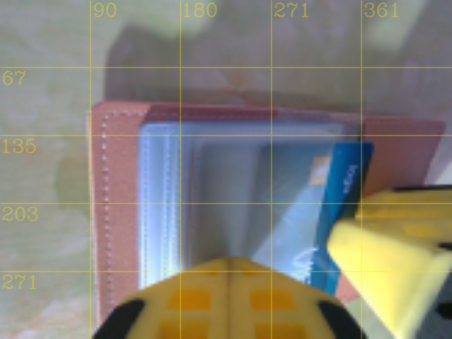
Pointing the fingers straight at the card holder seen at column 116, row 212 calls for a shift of 3 cm to the left and 2 cm up.
